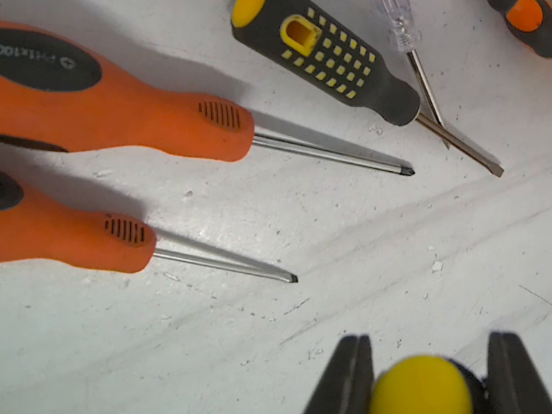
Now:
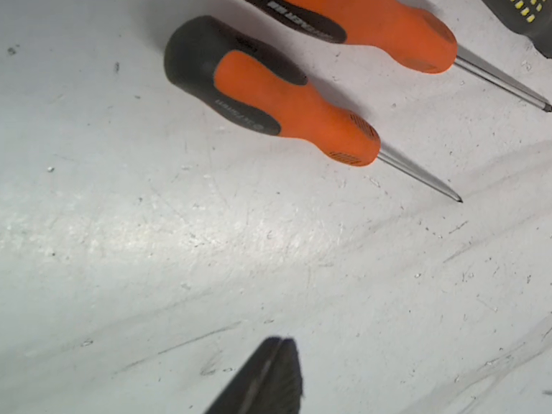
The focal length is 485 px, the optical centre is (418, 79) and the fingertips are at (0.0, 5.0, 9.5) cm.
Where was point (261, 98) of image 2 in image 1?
out of view
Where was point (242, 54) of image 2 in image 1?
out of view
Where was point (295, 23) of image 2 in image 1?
out of view
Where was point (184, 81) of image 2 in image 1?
out of view
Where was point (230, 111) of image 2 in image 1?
out of view
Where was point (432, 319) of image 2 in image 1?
[270, 403]
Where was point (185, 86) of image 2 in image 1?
out of view
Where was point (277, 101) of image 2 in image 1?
out of view
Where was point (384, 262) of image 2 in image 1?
[196, 356]
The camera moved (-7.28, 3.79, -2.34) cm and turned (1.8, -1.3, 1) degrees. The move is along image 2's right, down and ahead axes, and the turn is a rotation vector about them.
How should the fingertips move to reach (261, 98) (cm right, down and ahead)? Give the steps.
In image 1: out of view, so can't triangulate
Depth by eye ≈ 14.8 cm
Right of the camera = (x - centre x) × depth / focal length = (261 - 418) × 14.8 / 485 = -4.8 cm
Down from the camera = (y - centre y) × depth / focal length = (98 - 79) × 14.8 / 485 = 0.6 cm
From the fingertips = (right, down, depth) - fingertips = (-4.8, 0.6, 14.8) - (0.0, 5.0, 9.5) = (-4.8, -4.4, 5.3) cm
Would closing now pinch that exact spot? no
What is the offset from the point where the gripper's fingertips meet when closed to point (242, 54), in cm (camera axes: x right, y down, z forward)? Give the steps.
In image 1: out of view, so can't triangulate
Depth by eye ≈ 14.3 cm
Right of the camera = (x - centre x) × depth / focal length = (242 - 418) × 14.3 / 485 = -5.2 cm
Down from the camera = (y - centre y) × depth / focal length = (54 - 79) × 14.3 / 485 = -0.7 cm
From the fingertips = (right, down, depth) - fingertips = (-5.2, -0.7, 14.3) - (0.0, 5.0, 9.5) = (-5.2, -5.7, 4.8) cm
Would closing now pinch that exact spot? no
